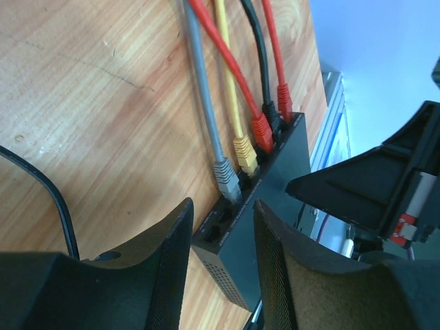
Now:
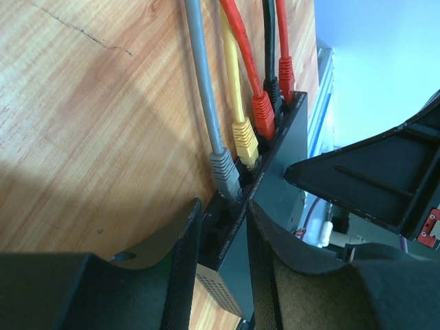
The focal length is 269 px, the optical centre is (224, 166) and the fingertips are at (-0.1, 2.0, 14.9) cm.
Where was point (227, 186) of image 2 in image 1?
[228, 189]
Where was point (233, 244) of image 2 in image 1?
[232, 235]
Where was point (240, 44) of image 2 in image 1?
[236, 78]
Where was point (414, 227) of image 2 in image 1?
[388, 229]
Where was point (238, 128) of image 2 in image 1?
[238, 143]
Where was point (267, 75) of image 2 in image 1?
[264, 100]
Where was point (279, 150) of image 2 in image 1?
[276, 161]
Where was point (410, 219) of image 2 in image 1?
[385, 223]
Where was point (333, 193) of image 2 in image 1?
[326, 204]
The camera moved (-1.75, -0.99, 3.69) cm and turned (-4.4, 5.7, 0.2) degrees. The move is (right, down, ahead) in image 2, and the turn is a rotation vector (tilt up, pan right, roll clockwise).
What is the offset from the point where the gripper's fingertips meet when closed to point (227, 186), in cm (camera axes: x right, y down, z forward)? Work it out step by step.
Match in image 1: (228, 189)
Lens distortion: small
With the camera's turn undone = (228, 189) rotated by (4.4, -5.7, -0.2) degrees = (201, 168)
Disparity in x = 201 - 227 = -26 px
Pixels from centre = 201 - 224 = -23 px
Depth = (focal length × move right - pixels from centre × move ahead) / disparity = (269 × (-1.75) - (-23) × 3.69) / (-26) = (-470.75 - (-84.87)) / (-26) = -385.88 / (-26) = 14.8 cm
Right of the camera = (x - centre x) × depth / focal length = (227 - 224) × 14.8 / 269 = 0.2 cm
Down from the camera = (y - centre y) × depth / focal length = (186 - 166) × 14.8 / 269 = 1.1 cm
Offset = (right, down, depth) - fingertips = (0.2, 1.1, 14.8) - (-0.1, 2.0, 14.9) = (0.3, -0.9, -0.1) cm
Is that point where the fingertips would close? maybe
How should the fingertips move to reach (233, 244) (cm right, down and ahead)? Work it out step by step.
Match in image 1: (232, 235)
Lens distortion: small
With the camera's turn undone = (232, 235) rotated by (4.4, -5.7, -0.2) degrees = (205, 213)
Disparity in y = 213 - 244 = -31 px
Pixels from centre = 213 - 166 = 47 px
Depth = (focal length × move down - pixels from centre × move ahead) / disparity = (269 × (-0.99) - 47 × 3.69) / (-31) = (-266.31 - 173.43) / (-31) = -439.74 / (-31) = 14.2 cm
Right of the camera = (x - centre x) × depth / focal length = (233 - 224) × 14.2 / 269 = 0.5 cm
Down from the camera = (y - centre y) × depth / focal length = (244 - 166) × 14.2 / 269 = 4.1 cm
Offset = (right, down, depth) - fingertips = (0.5, 4.1, 14.2) - (-0.1, 2.0, 14.9) = (0.6, 2.1, -0.7) cm
Is that point where the fingertips would close? yes
